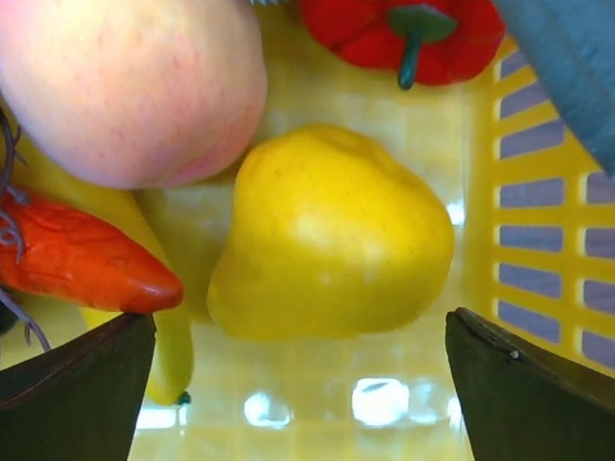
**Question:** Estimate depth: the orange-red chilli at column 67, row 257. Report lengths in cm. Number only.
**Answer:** 13.2

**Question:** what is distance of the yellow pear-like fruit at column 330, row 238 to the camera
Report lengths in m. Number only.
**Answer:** 0.144

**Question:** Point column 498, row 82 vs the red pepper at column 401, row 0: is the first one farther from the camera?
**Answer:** yes

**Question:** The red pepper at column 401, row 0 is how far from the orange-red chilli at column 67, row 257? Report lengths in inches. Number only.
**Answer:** 4.8

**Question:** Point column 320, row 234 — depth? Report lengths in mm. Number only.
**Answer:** 144

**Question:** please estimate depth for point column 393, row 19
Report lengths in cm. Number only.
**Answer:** 16.3

